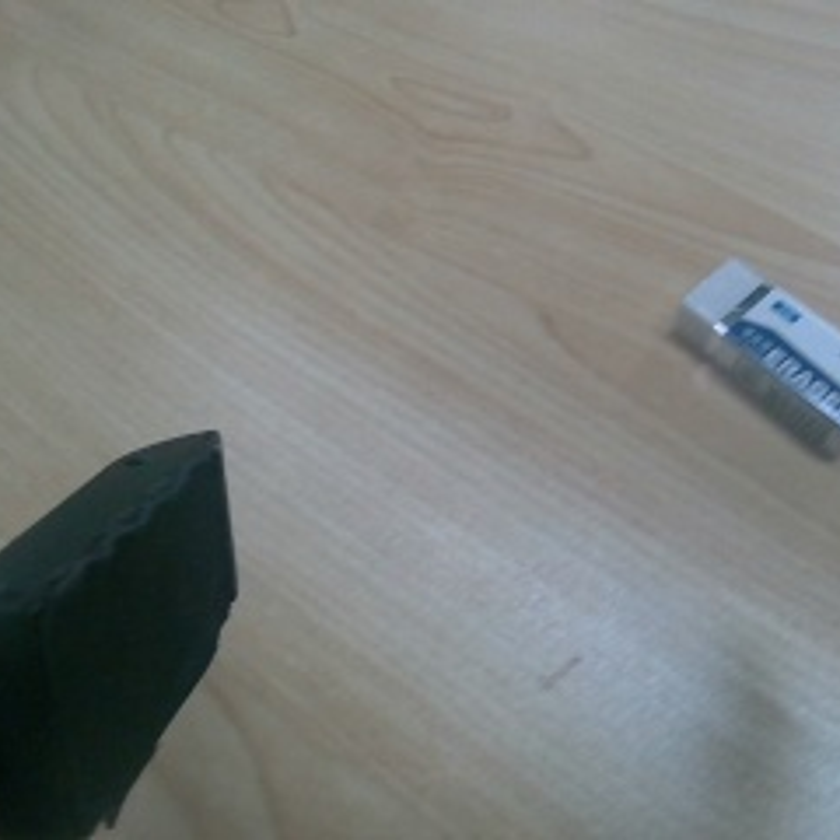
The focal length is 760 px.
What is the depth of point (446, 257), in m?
0.18
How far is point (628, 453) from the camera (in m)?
0.15
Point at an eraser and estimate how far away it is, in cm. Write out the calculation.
Position in the image: (824, 383)
Endpoints: (754, 394), (815, 313)
Size in the image = √((815 - 754)² + (394 - 313)²) = 101 px
Physical size ≈ 2.0 cm
Depth = focal length × physical size / size in the image = 760 × 2.0 / 101 = 15.0 cm
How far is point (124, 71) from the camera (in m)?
0.22
